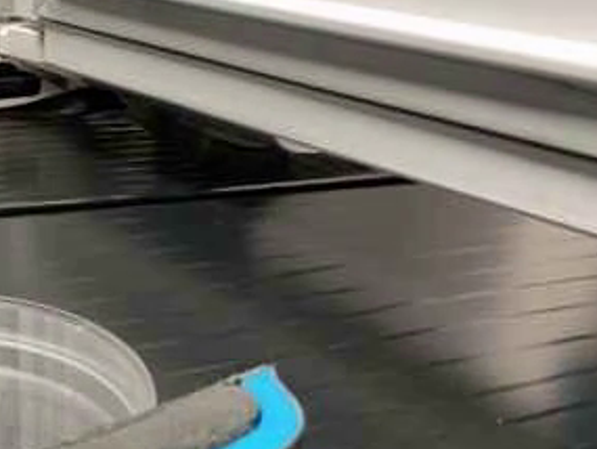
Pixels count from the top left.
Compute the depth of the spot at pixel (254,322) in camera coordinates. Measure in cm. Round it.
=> around 28 centimeters
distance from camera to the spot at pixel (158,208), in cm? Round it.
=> around 37 centimeters
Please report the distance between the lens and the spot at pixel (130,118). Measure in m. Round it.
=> around 0.51 meters
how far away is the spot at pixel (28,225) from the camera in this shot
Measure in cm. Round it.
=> around 33 centimeters
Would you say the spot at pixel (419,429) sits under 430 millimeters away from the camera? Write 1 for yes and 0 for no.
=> 1
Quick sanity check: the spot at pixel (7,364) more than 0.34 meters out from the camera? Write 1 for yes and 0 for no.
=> 0
